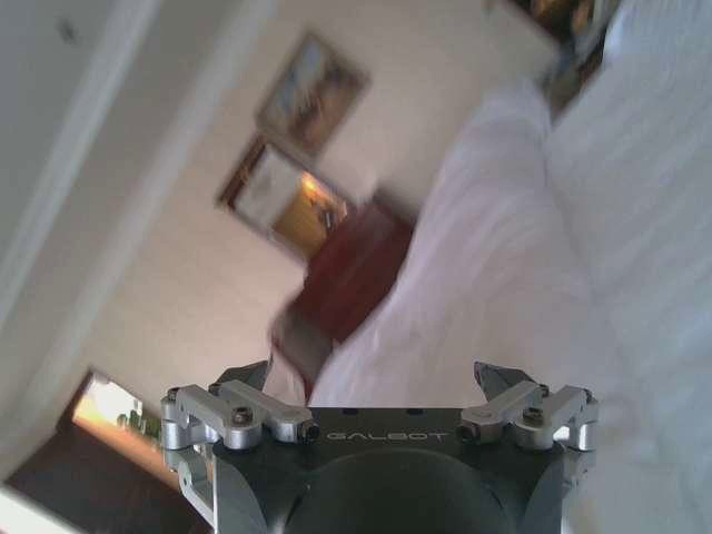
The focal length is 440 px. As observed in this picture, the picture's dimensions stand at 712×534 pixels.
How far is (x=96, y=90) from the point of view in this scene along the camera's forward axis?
2.461 metres

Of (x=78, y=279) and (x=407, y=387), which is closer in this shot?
(x=407, y=387)

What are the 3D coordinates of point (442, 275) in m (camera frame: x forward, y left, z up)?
(0.836, -0.175, -0.011)

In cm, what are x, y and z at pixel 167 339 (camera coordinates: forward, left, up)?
(408.9, 172.5, -66.1)

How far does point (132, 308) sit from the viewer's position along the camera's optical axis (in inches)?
158.35

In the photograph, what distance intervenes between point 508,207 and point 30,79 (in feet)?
7.724

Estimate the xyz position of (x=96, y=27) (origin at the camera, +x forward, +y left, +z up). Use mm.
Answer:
(2235, 1316, 1255)

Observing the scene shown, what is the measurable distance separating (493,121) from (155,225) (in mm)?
3213

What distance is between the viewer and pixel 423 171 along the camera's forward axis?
333.2cm

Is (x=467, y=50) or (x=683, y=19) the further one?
(x=467, y=50)

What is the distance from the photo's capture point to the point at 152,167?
3.499 meters

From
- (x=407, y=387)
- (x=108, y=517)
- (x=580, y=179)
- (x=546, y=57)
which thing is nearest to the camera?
(x=407, y=387)

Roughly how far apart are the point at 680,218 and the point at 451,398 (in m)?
0.453

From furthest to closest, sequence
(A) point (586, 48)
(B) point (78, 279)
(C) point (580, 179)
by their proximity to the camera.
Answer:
(B) point (78, 279) > (A) point (586, 48) > (C) point (580, 179)

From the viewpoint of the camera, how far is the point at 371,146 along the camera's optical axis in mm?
3322

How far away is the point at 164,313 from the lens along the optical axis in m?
3.999

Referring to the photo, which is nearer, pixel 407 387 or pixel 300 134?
pixel 407 387

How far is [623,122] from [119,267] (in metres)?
3.977

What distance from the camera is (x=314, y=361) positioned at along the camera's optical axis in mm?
3370

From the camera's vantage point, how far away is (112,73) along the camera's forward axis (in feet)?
7.975

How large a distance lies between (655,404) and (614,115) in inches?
34.65

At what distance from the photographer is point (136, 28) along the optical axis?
92.25 inches

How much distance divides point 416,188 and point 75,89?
228.9 centimetres
